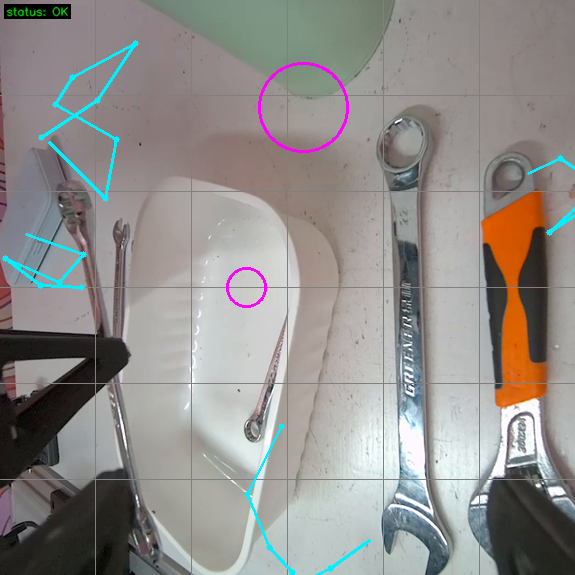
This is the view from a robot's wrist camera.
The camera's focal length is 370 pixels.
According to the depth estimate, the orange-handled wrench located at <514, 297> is 19.0 cm from the camera.
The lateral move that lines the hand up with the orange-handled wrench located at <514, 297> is 9.8 cm to the right.
